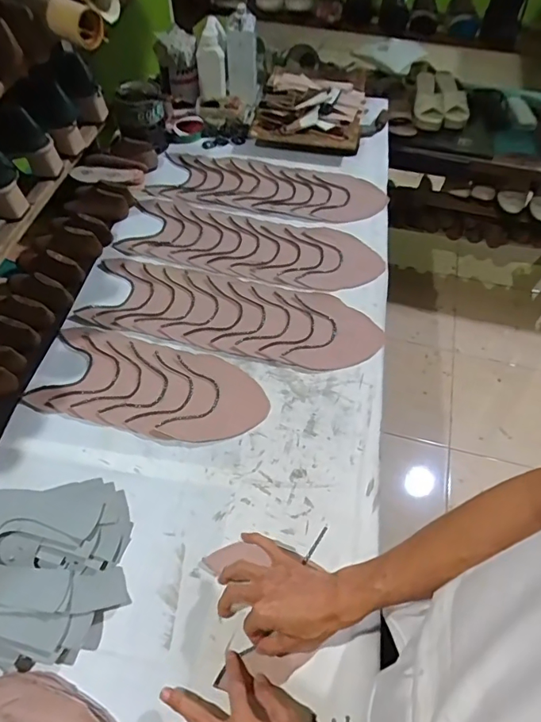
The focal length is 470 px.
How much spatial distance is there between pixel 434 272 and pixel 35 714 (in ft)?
6.402

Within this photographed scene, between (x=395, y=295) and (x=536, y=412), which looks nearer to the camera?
(x=536, y=412)

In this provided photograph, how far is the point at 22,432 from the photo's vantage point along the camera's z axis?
0.722 meters

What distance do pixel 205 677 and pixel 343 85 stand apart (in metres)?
1.245

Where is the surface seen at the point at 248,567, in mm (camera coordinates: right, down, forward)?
(-26, 245, 555)

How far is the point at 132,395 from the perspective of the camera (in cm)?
76.1

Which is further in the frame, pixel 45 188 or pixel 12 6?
pixel 45 188

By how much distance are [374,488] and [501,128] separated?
4.484 feet

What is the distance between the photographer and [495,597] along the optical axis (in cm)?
33.0

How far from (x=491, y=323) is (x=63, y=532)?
173.3cm

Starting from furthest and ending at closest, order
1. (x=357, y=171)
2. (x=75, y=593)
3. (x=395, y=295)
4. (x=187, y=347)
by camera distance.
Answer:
(x=395, y=295)
(x=357, y=171)
(x=187, y=347)
(x=75, y=593)

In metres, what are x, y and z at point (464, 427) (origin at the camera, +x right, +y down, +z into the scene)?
(0.665, 0.227, 1.606)

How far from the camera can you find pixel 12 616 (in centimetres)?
54.2

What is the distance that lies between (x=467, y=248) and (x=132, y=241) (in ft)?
5.215

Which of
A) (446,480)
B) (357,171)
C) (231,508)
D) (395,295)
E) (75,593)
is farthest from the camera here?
(395,295)

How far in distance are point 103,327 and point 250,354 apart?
0.268 metres

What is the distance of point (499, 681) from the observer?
0.963 ft

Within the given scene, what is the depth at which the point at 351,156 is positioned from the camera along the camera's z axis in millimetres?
1121

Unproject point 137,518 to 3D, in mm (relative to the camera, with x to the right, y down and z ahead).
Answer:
(-185, 219, 653)

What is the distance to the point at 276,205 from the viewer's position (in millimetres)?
1033

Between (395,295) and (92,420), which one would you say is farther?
(395,295)

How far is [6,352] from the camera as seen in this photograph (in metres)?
0.742

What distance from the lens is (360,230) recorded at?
0.998 metres
